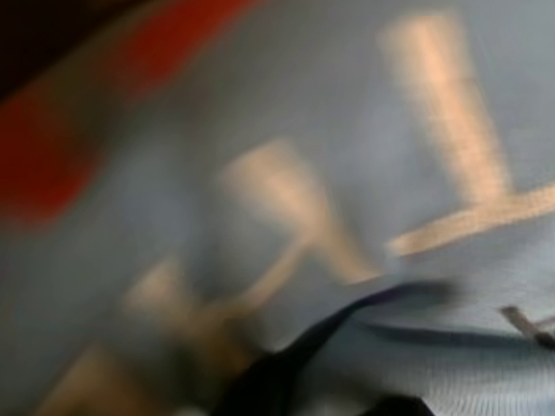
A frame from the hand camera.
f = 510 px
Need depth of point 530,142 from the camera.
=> 9.4 cm.
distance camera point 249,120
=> 7.9 cm.
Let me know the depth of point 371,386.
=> 8.5 cm.
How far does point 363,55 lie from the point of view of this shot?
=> 8.0 cm.
